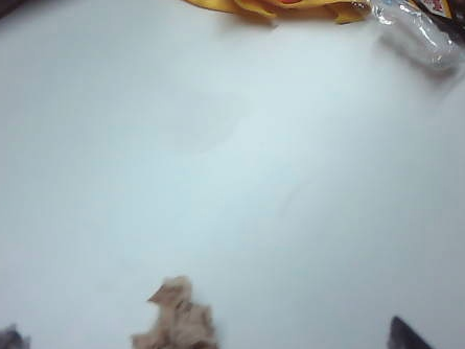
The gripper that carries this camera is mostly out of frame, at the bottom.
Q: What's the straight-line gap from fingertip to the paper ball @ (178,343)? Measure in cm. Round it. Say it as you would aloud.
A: Seventeen centimetres.
